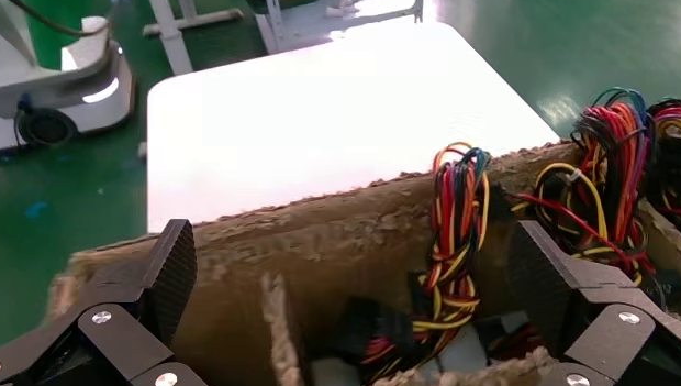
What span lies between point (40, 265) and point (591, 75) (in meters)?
2.01

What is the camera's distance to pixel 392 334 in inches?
9.69

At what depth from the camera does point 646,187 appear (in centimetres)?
27.7

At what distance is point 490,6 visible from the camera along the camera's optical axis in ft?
7.41

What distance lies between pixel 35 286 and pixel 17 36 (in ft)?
2.85

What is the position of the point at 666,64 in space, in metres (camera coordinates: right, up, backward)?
(1.192, 0.470, -1.807)

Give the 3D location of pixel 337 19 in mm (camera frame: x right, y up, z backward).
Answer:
(-11, 561, -1564)

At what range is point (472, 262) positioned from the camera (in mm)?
233

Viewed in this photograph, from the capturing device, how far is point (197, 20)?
2371 millimetres

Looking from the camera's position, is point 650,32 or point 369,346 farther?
point 650,32

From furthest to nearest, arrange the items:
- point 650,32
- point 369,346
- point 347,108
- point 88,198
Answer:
point 650,32 > point 88,198 > point 347,108 > point 369,346

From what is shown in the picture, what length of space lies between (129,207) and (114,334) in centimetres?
162.1

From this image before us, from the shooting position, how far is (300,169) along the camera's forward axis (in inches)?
26.84

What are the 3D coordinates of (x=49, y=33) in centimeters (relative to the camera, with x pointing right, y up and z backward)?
(-77.3, 42.4, -124.3)

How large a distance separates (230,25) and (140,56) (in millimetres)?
460

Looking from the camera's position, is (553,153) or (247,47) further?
(247,47)

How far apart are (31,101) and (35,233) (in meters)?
0.51

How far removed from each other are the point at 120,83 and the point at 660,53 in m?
2.07

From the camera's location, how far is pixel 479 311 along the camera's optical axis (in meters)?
0.33

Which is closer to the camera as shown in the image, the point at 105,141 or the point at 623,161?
the point at 623,161

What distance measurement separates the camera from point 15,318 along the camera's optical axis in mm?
1313

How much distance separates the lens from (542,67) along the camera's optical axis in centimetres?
189.0

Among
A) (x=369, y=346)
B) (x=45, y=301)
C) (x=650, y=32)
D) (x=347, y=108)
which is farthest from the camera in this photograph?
(x=650, y=32)
